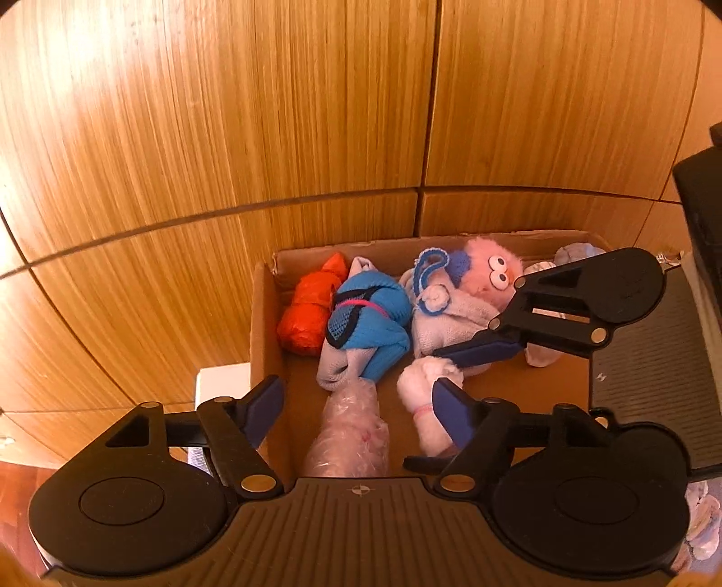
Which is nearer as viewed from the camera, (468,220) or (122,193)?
(122,193)

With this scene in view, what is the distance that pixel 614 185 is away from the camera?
0.22m

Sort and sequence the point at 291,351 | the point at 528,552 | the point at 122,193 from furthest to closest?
1. the point at 291,351
2. the point at 122,193
3. the point at 528,552

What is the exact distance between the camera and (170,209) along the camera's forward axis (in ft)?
0.61

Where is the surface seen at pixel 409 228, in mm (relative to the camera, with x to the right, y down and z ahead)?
(36, -58, 252)

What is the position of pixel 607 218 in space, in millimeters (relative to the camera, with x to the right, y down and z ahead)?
(234, -82, 249)

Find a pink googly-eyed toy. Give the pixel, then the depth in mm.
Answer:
(490, 271), 213 mm

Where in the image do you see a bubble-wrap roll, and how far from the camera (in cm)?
(350, 434), 16.8 cm

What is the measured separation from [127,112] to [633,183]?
0.39 meters

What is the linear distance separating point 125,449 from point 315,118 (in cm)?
18.9

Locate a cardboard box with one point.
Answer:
(264, 325)

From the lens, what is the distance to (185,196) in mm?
184

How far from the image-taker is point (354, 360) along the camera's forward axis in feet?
0.67

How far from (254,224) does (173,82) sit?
113mm

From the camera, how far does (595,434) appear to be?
0.07 m

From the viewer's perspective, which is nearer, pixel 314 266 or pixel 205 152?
pixel 205 152

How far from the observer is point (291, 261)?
0.795ft

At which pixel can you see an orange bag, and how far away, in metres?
(307, 312), 0.224 metres

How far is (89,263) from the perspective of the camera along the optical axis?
0.597ft

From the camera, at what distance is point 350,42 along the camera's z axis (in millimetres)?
146

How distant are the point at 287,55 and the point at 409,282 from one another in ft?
0.56
